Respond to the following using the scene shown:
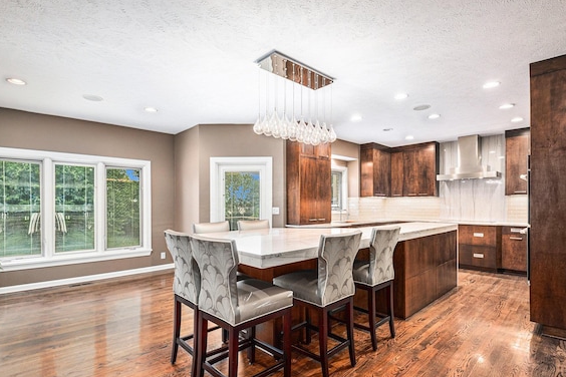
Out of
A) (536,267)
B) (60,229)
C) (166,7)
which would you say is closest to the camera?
(166,7)

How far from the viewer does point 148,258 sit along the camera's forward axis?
17.5 feet

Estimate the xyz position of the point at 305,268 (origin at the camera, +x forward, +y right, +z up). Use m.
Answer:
(2.88, 0.21, -0.74)

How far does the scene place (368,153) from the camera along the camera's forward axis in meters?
6.84

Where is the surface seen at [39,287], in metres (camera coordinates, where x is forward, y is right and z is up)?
(4.30, -3.43, -1.39)

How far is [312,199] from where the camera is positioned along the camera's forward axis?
530 centimetres

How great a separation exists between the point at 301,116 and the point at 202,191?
6.52 feet

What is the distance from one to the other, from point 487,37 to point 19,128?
548 centimetres

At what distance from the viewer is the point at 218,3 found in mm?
2014

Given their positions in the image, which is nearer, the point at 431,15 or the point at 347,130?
the point at 431,15

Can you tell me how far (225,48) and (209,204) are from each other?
295cm

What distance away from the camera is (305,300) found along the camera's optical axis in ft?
7.15

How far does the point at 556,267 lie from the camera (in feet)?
9.10

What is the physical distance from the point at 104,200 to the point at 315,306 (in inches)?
169

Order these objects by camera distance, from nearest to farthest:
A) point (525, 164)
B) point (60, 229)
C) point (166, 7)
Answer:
1. point (166, 7)
2. point (60, 229)
3. point (525, 164)

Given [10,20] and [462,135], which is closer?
[10,20]

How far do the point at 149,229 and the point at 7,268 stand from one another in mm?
1901

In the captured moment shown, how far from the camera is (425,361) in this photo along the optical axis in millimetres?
2418

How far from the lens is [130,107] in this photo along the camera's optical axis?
13.7 feet

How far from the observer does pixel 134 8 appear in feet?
6.72

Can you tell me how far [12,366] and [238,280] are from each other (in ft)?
5.98

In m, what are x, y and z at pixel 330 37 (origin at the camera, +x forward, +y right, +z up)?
(2.43, 0.37, 1.17)

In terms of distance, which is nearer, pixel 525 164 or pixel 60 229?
pixel 60 229
